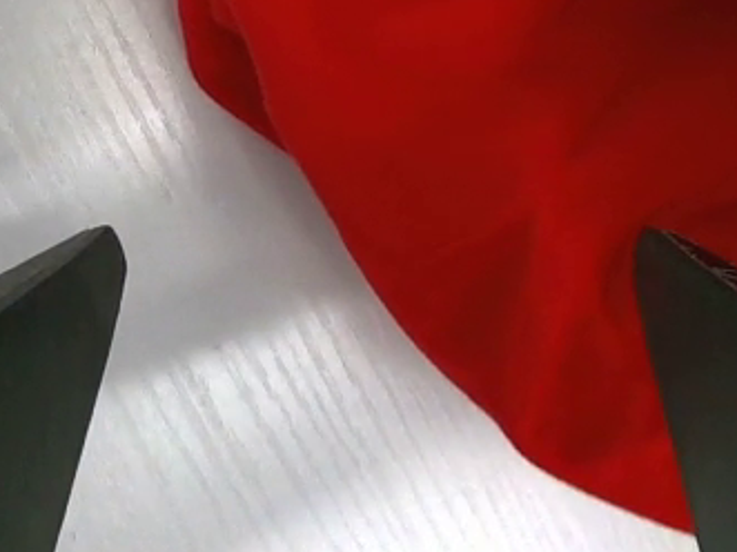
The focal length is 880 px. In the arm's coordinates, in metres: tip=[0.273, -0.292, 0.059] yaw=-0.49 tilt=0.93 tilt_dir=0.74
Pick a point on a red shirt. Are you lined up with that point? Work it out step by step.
Red shirt: at (669, 47)
Going straight down, the gripper lands at: (344, 239)
Error right in the picture ≈ 0.071 m
Error up in the picture ≈ 0.038 m
Picture right, in the arm's axes = (cos(yaw), sin(yaw)) = (cos(-0.49), sin(-0.49)) = (0.882, -0.471)
Picture up, in the arm's axes = (-sin(yaw), cos(yaw)) = (0.471, 0.882)
Move = error right * picture right + error up * picture up = 0.071 * (0.882, -0.471) + 0.038 * (0.471, 0.882) = (0.081, 0.000) m
Goal = tip + move = (0.273, -0.292) + (0.081, 0.000) = (0.354, -0.292) m
Distance to move = sqrt(0.081^2 + 0.000^2) = 0.081 m
Lined up (within 0.02 m)? 0.081 >= 0.02, so no
